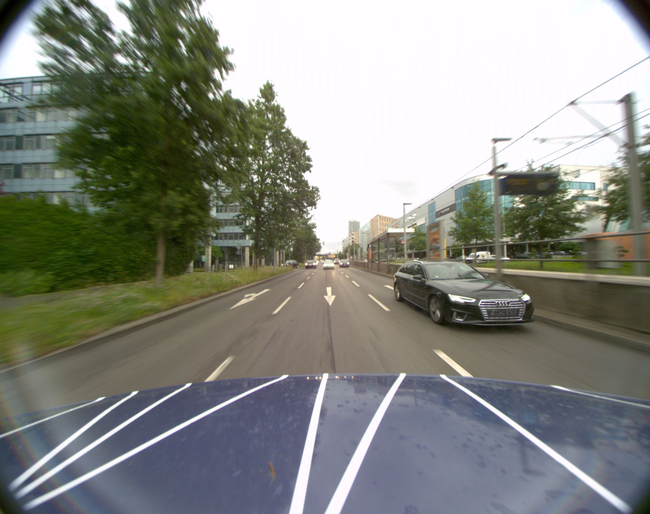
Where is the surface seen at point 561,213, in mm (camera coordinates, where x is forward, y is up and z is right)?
(24460, 4945, 25178)

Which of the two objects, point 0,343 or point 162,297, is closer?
point 0,343

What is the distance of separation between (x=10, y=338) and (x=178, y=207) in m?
4.72

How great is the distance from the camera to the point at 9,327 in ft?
16.1

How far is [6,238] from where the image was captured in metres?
10.1

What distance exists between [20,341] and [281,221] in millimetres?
15462

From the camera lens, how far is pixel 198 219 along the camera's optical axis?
870cm

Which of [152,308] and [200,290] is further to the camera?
[200,290]

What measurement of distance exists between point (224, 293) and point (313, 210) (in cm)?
1393

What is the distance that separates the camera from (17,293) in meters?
9.40

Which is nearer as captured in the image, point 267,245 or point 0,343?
point 0,343

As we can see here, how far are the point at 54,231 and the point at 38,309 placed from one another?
25.9 ft

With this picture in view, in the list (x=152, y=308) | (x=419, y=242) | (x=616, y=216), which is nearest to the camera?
(x=152, y=308)

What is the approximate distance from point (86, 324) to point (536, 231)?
3754 cm

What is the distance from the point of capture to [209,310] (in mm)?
8117

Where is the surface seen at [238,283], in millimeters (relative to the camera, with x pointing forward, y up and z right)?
(12868, -1355, -4954)

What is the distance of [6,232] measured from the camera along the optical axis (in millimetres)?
10128

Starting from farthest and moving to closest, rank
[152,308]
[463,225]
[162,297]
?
[463,225]
[162,297]
[152,308]

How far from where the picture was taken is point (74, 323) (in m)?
5.35

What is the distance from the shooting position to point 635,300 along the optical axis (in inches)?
156

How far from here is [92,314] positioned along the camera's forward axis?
569 centimetres

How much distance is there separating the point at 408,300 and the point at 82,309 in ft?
28.3

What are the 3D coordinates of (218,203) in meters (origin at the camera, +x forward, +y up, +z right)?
(10.00, 2.43, -4.73)
